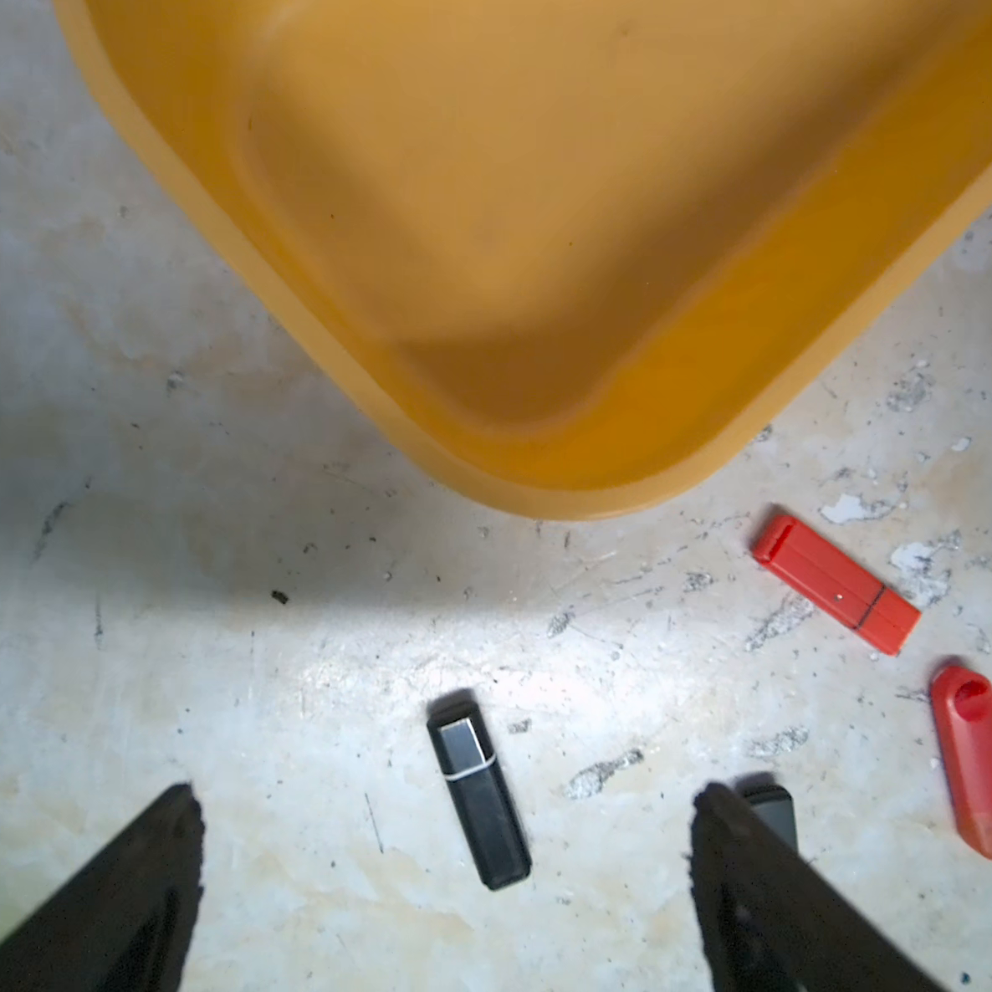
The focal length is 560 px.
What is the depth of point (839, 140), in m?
0.169
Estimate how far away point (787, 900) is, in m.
0.069
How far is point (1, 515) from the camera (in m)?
0.167
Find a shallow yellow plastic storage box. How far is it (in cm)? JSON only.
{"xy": [575, 212], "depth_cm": 16.7}
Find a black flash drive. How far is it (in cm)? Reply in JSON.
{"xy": [468, 767], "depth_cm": 17.8}
